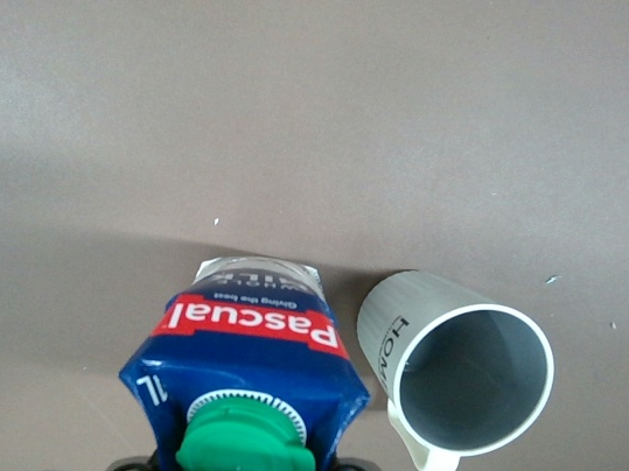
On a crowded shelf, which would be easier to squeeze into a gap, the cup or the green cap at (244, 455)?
The green cap.
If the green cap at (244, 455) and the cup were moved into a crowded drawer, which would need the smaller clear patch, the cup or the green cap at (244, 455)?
The green cap.
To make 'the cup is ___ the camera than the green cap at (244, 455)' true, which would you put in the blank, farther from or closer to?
Farther from.
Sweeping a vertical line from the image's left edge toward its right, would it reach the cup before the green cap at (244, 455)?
No.
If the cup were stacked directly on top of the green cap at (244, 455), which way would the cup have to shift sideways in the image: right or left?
Left.
